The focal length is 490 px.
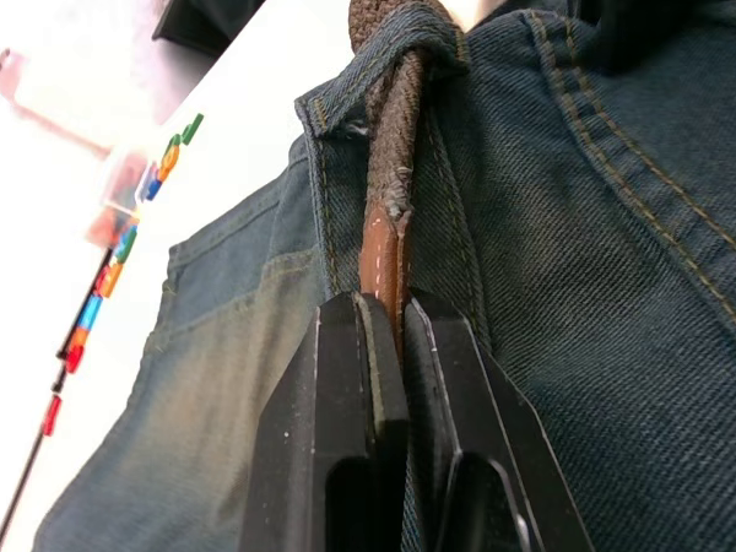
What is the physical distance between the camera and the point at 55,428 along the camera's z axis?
508 mm

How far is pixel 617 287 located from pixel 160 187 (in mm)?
530

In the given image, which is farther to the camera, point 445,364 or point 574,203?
point 574,203

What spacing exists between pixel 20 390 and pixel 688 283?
655 millimetres

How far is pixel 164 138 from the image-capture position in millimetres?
596

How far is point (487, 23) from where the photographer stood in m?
0.136

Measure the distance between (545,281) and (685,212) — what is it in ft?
0.100

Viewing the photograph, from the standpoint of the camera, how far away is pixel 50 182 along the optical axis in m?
0.631

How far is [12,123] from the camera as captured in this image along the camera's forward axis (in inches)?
24.40

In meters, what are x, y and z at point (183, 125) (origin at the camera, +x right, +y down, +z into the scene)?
(-0.216, -0.176, 0.563)

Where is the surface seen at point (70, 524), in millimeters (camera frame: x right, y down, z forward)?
(-168, 140, 267)

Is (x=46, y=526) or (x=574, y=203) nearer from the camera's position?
(x=574, y=203)

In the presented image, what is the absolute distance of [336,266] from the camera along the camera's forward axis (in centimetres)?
12.2

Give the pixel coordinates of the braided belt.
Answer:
(383,252)

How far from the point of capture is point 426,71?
11.5 cm

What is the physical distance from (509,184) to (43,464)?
0.618 meters

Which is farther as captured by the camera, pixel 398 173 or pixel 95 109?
pixel 95 109

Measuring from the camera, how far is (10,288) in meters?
0.567
